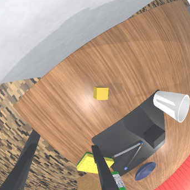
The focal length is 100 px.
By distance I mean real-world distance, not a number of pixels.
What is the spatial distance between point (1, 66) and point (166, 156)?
85.4 centimetres

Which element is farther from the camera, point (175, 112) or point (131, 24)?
point (131, 24)

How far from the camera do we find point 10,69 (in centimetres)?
21.1

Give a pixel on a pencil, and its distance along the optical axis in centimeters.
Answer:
[127, 149], 32.8 centimeters

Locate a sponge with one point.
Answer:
(89, 163)

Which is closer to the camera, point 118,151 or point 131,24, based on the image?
point 131,24

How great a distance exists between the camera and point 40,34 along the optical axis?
193 millimetres

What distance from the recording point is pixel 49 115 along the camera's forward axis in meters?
0.238

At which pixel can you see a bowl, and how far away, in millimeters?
(144,170), 418 millimeters

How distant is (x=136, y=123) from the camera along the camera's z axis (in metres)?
0.317

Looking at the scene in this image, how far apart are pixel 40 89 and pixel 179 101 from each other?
0.352 metres

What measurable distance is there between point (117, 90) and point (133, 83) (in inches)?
2.21

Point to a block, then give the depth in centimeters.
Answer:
[100,93], 23.4 centimeters

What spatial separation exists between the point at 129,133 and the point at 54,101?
255 mm

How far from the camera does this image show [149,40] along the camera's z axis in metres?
0.278

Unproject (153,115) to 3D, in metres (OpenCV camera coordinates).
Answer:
(0.217, 0.066, 0.336)

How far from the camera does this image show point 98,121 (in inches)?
10.95

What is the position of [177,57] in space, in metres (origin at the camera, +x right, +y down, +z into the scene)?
(0.355, -0.159, 0.332)

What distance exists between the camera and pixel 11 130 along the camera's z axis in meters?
0.857

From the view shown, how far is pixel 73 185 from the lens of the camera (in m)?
1.292

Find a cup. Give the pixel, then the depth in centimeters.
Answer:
(173,104), 23.3 centimeters
